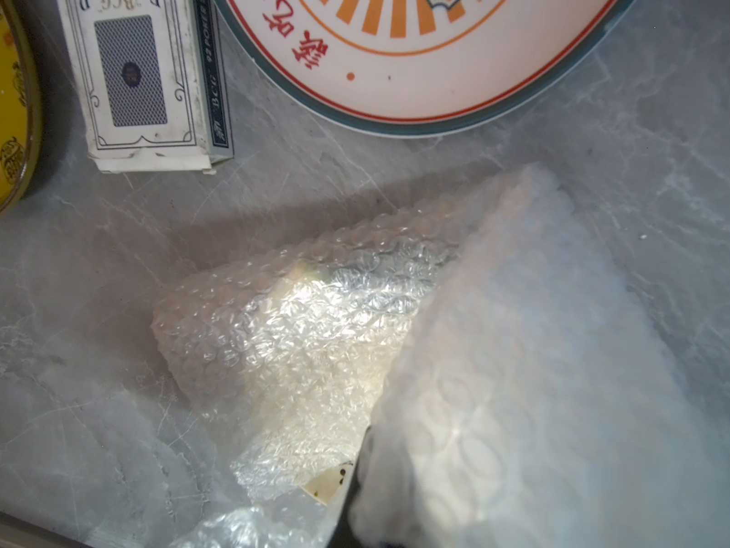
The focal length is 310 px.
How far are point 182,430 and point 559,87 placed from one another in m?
0.290

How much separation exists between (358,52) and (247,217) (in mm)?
95

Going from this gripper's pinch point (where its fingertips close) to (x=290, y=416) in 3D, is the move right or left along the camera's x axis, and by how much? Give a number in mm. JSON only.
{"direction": "left", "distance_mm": 44}

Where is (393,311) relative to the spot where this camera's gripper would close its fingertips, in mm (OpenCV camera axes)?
(6, -34, 38)

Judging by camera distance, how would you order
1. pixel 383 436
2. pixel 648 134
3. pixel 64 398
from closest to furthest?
pixel 383 436, pixel 648 134, pixel 64 398

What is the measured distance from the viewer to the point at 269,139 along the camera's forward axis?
0.158 m

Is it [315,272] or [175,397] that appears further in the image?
[175,397]

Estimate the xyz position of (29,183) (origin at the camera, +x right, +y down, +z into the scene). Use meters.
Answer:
(-0.200, -0.051, 0.196)

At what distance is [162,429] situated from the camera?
0.227m

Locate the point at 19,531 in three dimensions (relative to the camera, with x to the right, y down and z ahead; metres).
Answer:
(-0.313, 0.219, 0.305)

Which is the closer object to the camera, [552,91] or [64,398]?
[552,91]

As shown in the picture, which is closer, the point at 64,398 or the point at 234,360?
the point at 234,360

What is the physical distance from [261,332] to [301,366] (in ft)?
0.078

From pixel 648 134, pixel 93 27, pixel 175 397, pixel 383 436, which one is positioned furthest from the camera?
pixel 175 397

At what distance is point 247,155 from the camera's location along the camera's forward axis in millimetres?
163

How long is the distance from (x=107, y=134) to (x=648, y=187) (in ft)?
0.821

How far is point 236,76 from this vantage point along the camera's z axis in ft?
0.506

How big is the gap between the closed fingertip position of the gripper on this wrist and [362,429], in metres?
0.059

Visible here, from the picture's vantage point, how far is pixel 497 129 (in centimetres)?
13.3

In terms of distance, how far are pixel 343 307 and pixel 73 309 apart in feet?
0.647

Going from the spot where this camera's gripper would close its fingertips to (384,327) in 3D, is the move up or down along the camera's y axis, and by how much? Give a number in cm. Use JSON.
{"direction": "up", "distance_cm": 2.7}

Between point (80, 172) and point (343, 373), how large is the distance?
0.613ft

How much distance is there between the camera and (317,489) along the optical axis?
0.172m

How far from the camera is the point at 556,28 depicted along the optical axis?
10.8 cm

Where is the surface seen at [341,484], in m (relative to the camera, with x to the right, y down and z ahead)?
(-0.012, 0.106, 0.170)

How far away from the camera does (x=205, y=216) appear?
17.7cm

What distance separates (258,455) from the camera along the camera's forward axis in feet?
0.561
